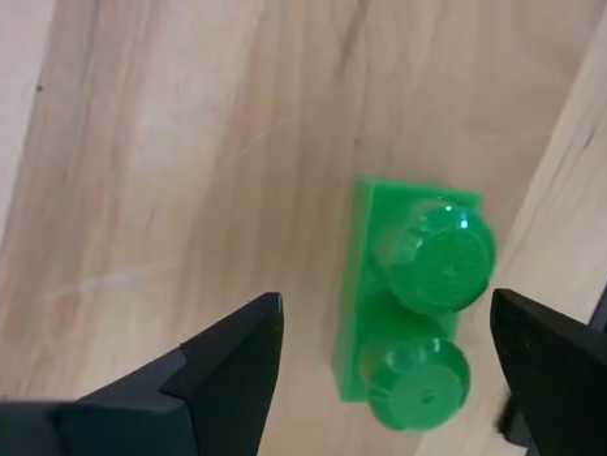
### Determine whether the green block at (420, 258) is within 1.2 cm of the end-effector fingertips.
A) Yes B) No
B

